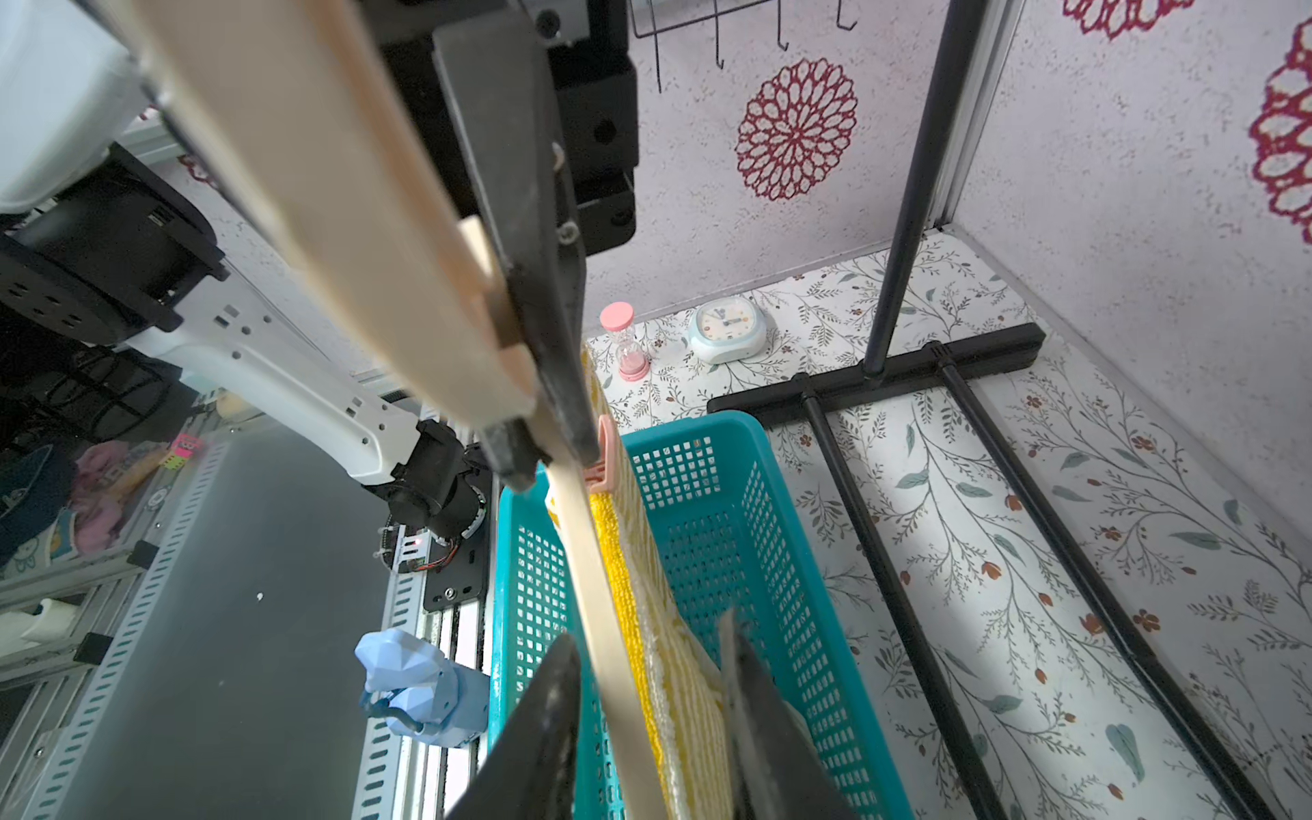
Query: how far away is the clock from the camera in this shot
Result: About 63.3cm
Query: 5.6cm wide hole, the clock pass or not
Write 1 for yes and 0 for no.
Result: 0
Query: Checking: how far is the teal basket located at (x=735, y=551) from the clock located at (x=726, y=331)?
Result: About 28.3cm
